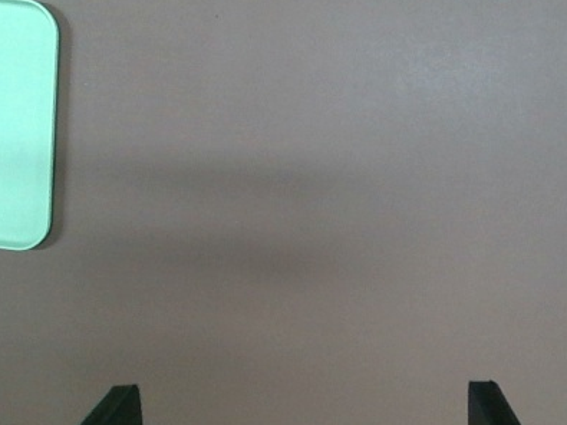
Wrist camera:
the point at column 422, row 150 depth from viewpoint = 0.570 m
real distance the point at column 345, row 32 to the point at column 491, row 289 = 0.316 m
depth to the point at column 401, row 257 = 0.594 m
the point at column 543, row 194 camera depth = 0.562 m
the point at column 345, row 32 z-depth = 0.559 m
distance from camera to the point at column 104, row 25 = 0.589 m
